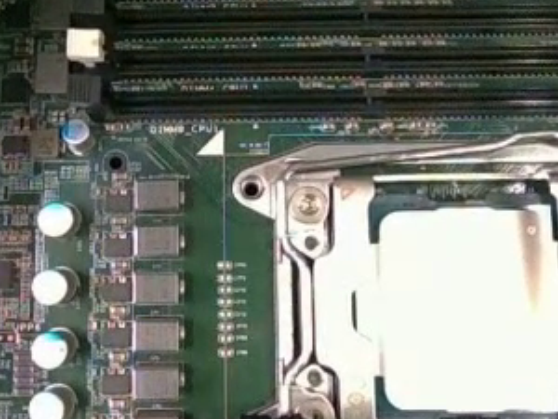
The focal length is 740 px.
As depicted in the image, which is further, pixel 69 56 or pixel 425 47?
pixel 425 47

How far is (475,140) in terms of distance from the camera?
0.570 ft

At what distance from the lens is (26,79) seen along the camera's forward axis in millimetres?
173

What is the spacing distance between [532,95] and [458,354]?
63 millimetres

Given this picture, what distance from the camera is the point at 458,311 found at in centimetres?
16.3

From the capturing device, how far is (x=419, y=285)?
0.537ft

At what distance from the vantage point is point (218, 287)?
16.9cm

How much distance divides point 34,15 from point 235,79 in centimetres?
5.2

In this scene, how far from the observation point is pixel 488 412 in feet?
0.54

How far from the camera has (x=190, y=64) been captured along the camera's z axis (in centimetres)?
17.2

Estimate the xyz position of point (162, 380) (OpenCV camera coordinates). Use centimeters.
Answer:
(-2.5, 3.7, 16.1)

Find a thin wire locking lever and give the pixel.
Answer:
(443, 148)

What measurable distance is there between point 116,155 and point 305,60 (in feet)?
0.17

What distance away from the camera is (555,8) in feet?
0.58

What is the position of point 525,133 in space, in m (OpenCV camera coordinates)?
(0.057, -0.018, 0.174)

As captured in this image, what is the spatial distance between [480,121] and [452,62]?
0.02 metres
